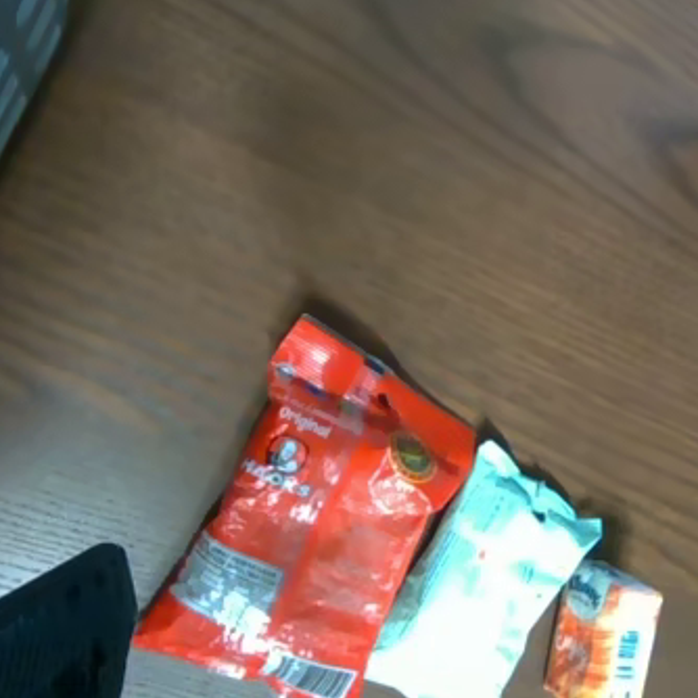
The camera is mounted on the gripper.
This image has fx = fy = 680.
Input: In normalised coordinates running from -1 at the right edge to +1 at the left edge, is the small orange box near x=611, y=602's horizontal coordinate negative or positive?
A) positive
B) negative
Output: B)
Input: Which edge of the photo, left or right, is the small orange box near x=611, y=602 farther from?
A) right
B) left
Output: B)
